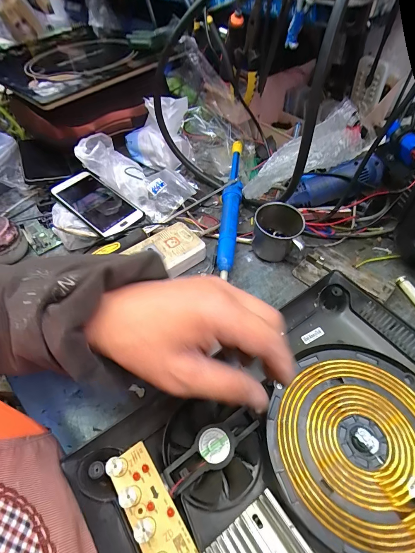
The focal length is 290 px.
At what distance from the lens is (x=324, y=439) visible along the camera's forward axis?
0.867 ft

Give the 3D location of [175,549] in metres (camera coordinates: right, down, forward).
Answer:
(-0.024, 0.211, 0.226)

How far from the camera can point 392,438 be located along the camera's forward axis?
0.263 meters

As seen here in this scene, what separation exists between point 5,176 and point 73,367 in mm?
499

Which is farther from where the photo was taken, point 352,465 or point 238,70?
point 238,70

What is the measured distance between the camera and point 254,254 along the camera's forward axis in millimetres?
463

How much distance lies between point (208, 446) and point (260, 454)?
5.5 cm

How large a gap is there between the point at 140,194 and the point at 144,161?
131 millimetres

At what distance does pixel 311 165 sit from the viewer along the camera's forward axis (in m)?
0.440

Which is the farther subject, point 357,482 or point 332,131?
point 332,131

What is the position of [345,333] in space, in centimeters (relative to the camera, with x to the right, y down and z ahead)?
(17.4, 7.1, 37.0)

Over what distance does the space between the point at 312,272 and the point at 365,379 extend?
0.176m

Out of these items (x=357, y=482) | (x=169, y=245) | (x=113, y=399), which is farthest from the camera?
(x=169, y=245)

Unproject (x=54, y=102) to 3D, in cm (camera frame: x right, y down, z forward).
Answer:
(-21.8, -24.7, 41.8)

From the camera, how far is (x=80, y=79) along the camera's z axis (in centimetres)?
43.9

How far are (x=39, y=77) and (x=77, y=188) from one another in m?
0.163

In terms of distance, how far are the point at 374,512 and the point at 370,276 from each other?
0.283 metres

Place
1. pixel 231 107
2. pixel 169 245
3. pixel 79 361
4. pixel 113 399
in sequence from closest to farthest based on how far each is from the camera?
pixel 79 361
pixel 113 399
pixel 169 245
pixel 231 107

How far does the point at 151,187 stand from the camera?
48.2 cm

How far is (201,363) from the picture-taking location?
0.191m

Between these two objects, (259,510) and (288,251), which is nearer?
(259,510)

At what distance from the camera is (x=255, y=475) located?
0.914 feet

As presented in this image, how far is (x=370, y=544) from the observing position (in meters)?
0.221
